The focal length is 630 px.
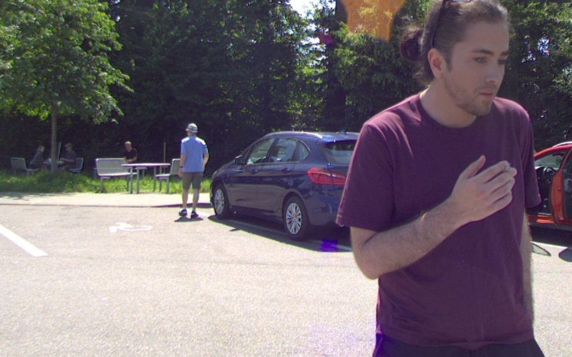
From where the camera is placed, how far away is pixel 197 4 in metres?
30.1

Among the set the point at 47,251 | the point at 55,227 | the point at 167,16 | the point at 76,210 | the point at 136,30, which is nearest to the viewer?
the point at 47,251

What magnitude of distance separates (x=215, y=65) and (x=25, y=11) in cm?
916

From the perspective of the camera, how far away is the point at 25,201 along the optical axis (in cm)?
1447

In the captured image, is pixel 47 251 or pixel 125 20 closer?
pixel 47 251

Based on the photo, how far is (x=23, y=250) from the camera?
27.3ft

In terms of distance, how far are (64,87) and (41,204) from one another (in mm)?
5349

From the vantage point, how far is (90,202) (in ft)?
46.4

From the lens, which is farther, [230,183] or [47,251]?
[230,183]

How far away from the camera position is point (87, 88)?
18.1 meters

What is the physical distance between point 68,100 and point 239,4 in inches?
453

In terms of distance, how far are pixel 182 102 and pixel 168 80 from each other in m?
1.96

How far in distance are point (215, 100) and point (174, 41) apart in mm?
5978

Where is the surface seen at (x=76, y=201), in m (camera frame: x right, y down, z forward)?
(-4.63, 0.45, 14.44)

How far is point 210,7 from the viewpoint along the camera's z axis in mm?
30017

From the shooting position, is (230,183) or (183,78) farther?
(183,78)

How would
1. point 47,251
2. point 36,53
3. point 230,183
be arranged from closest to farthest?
1. point 47,251
2. point 230,183
3. point 36,53

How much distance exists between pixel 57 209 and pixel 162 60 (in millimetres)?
14103

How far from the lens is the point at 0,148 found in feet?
105

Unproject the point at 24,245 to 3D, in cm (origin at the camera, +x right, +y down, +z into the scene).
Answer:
(-349, 85, 879)

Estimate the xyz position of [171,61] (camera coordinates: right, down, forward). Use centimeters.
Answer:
(-473, -471, 2638)

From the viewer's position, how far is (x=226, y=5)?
28288mm

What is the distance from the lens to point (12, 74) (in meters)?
17.9
